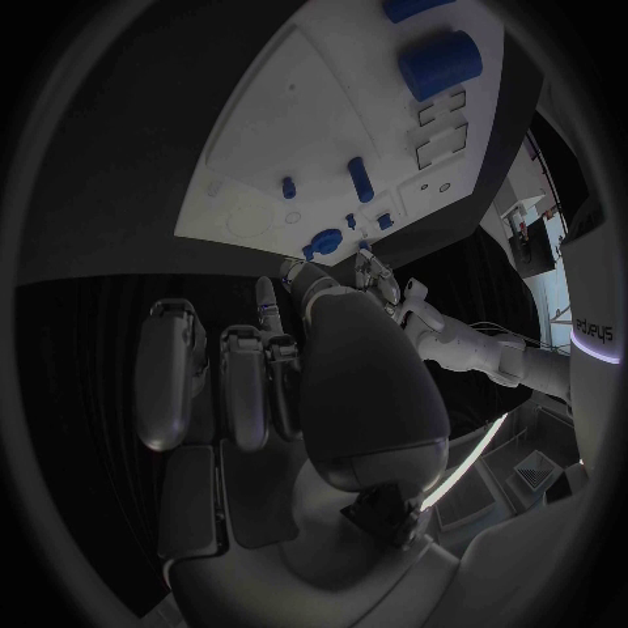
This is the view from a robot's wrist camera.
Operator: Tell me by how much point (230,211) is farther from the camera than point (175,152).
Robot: 3.3 in
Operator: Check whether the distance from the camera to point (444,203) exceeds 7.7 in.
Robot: Yes
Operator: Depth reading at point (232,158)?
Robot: 4.4 in
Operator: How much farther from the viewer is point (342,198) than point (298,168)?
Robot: 2.7 in
